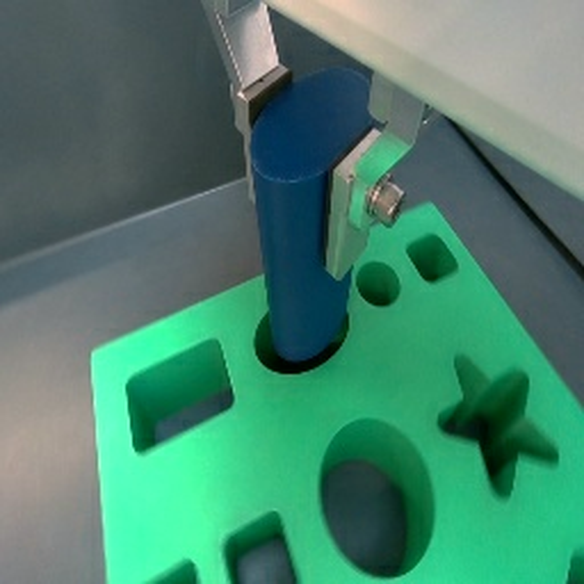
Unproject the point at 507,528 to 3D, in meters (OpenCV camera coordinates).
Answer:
(0.098, 0.078, 0.155)

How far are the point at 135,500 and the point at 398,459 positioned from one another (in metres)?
0.134

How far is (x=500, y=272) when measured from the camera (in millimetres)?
282

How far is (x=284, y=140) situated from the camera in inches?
4.63

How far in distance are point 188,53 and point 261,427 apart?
0.212 metres

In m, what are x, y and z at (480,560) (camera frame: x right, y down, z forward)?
(0.083, 0.086, 0.150)

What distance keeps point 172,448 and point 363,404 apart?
0.319ft

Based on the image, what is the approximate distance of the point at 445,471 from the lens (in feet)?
0.548

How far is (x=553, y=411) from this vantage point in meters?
0.179

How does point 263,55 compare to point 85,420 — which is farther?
point 85,420

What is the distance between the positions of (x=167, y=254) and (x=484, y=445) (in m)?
0.252

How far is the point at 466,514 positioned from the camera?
0.158 meters

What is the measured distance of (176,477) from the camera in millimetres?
168

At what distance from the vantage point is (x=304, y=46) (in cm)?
28.9

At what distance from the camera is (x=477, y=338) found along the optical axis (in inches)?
7.82

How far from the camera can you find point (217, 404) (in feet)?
0.767

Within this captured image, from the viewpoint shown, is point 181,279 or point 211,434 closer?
point 211,434

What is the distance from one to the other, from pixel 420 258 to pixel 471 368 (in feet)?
0.231

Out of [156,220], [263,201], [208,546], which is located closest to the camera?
[263,201]

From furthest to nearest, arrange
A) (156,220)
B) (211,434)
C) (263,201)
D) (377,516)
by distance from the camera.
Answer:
(156,220) > (377,516) > (211,434) > (263,201)

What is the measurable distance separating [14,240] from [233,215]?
178mm

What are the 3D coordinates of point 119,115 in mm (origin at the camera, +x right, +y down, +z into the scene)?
(-126, -101, 269)

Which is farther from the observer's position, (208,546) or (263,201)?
(208,546)
